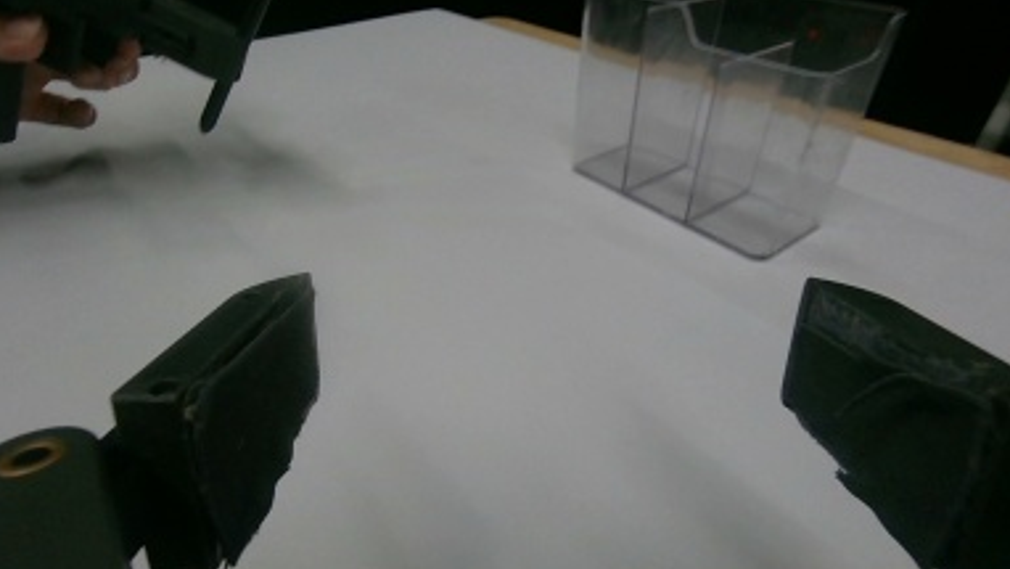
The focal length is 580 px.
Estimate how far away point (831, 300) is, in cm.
8.2
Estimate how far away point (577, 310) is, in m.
0.24
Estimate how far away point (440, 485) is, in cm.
17.2
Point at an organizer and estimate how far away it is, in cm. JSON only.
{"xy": [731, 75], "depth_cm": 23.9}
